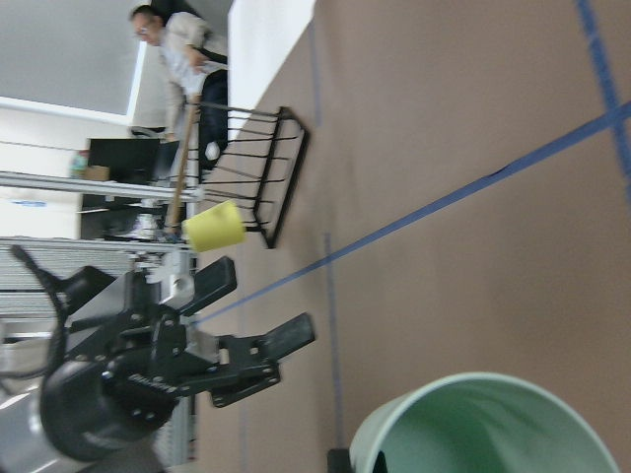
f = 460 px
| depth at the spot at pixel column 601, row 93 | 12.0 in |
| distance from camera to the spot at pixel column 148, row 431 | 12.9 in |
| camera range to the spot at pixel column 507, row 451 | 8.2 in |
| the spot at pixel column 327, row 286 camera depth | 25.3 in |
